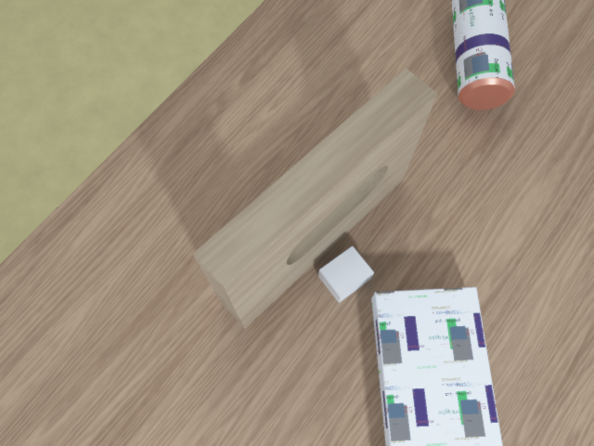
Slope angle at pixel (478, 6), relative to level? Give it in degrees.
19
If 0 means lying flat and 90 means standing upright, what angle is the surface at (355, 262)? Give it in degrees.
0
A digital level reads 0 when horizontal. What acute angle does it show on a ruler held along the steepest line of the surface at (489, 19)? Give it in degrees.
1
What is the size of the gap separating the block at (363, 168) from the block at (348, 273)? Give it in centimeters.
1.1
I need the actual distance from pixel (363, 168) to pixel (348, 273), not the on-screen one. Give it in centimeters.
12.2
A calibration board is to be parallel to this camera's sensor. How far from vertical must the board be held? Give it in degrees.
69
